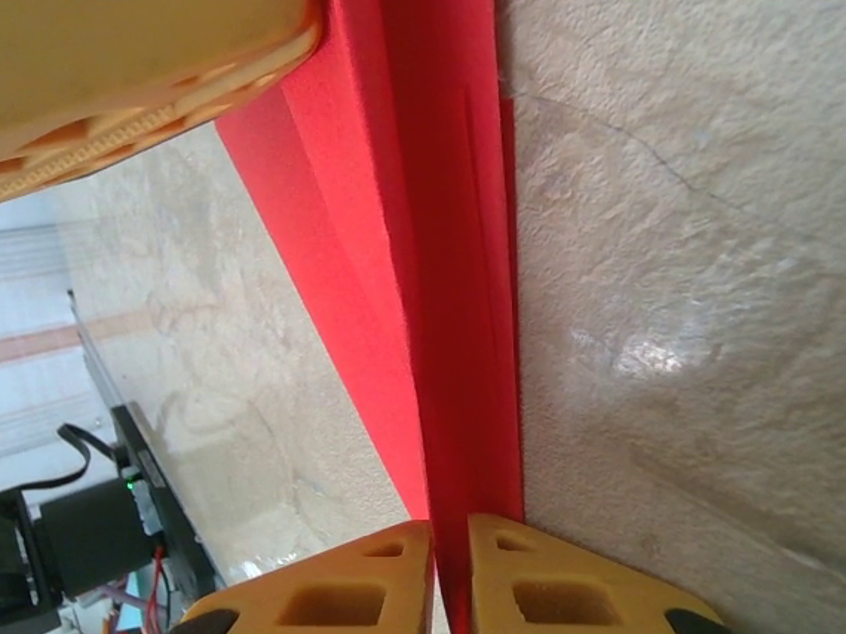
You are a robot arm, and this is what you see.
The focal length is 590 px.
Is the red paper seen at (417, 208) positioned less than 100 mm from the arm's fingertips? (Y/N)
Y
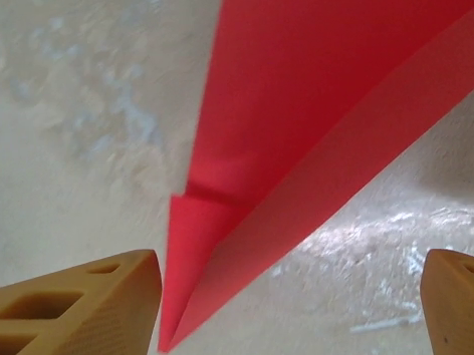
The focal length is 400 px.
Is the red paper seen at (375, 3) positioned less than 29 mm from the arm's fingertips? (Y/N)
N
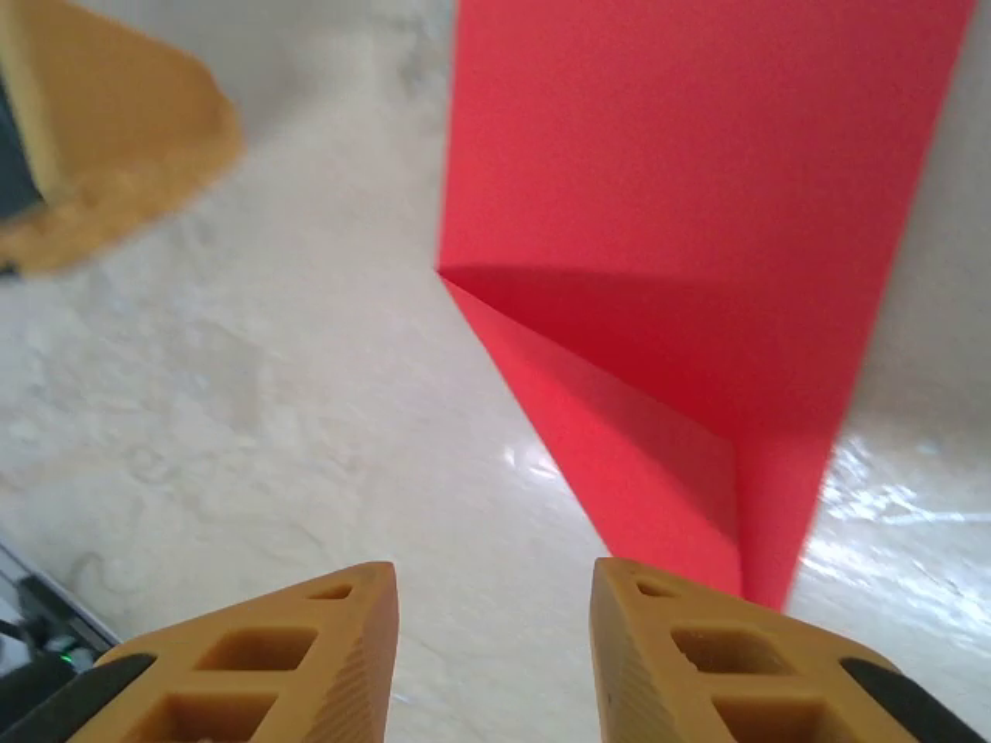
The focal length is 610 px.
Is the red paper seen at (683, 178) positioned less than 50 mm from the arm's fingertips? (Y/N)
N
